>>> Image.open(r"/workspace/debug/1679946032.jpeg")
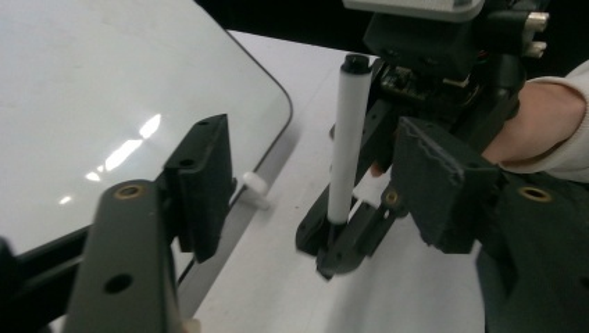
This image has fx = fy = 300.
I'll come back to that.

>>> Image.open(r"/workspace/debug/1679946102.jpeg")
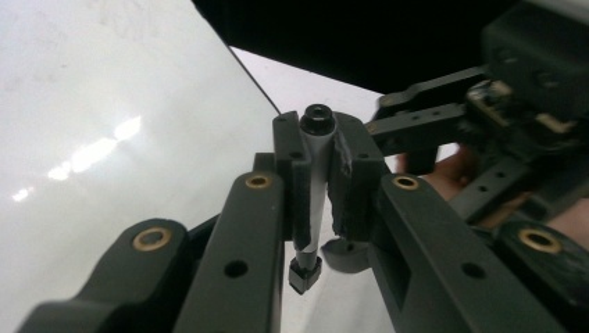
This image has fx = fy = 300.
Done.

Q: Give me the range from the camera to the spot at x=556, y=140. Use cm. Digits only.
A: 12.1
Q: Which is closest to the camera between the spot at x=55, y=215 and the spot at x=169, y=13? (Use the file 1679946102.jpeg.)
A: spot at x=55, y=215
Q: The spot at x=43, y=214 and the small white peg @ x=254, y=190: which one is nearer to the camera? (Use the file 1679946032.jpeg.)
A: spot at x=43, y=214
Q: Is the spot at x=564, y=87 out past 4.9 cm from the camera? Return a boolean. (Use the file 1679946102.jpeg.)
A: True
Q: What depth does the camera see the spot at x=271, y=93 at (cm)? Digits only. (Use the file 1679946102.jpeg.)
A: 42.6
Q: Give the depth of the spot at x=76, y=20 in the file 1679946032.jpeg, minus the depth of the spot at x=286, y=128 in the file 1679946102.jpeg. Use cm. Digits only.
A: 11.3
